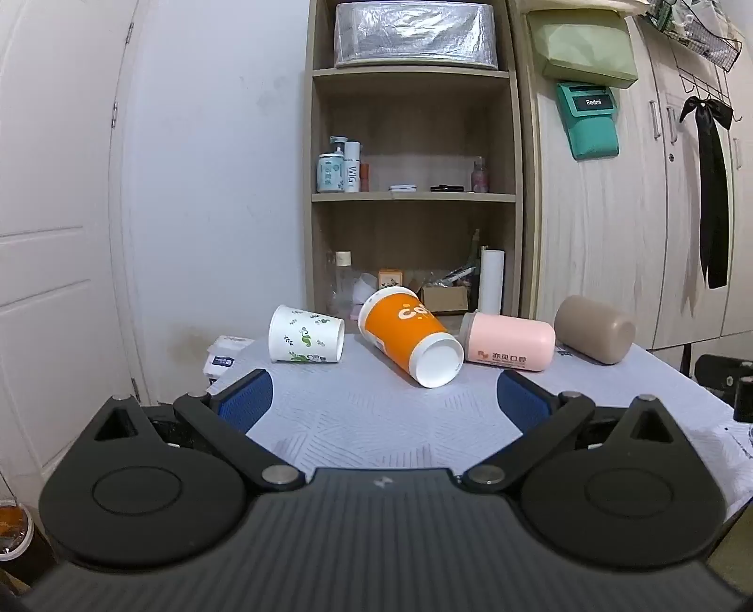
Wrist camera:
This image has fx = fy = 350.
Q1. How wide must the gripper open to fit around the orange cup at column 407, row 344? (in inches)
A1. About 2.7 inches.

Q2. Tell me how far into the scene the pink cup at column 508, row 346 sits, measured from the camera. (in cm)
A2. 38.6 centimeters or so.

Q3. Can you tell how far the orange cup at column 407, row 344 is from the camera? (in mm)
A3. About 366 millimeters.

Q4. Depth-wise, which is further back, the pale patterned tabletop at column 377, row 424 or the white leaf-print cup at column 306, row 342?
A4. Probably the white leaf-print cup.

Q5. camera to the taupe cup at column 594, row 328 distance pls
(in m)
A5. Roughly 0.394 meters.

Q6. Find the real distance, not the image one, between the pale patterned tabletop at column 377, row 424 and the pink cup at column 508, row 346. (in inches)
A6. They're about 7.3 inches apart.

